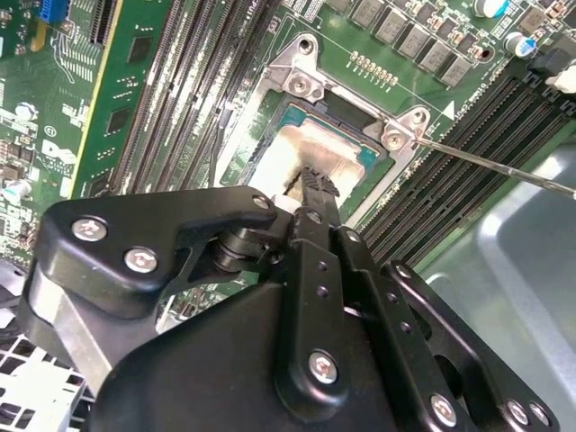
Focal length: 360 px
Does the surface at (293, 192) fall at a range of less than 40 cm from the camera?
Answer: Yep
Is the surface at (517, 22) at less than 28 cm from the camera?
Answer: Yep
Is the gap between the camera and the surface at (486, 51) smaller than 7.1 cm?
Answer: Nope
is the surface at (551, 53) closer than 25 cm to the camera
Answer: Yep
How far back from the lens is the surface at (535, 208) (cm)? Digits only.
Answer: 16.2
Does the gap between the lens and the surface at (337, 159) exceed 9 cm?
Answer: Yep
